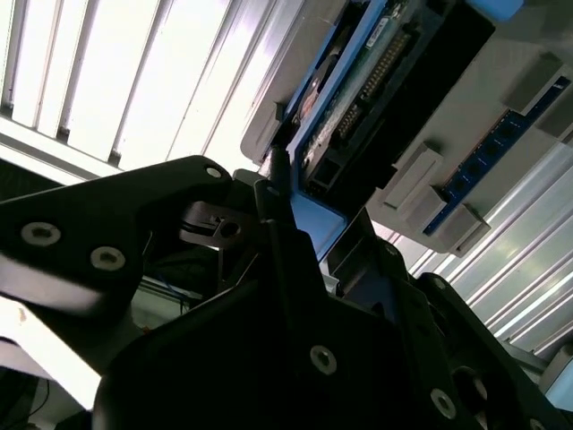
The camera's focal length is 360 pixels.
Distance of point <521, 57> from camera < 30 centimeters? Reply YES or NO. YES.
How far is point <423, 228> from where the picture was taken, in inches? About 10.8 inches.
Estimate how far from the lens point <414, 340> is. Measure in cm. About 7.8 centimeters.
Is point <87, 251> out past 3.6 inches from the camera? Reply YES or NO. NO.
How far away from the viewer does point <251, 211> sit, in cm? About 11.3 centimeters.
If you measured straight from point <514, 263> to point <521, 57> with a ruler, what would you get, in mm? About 188 millimeters.
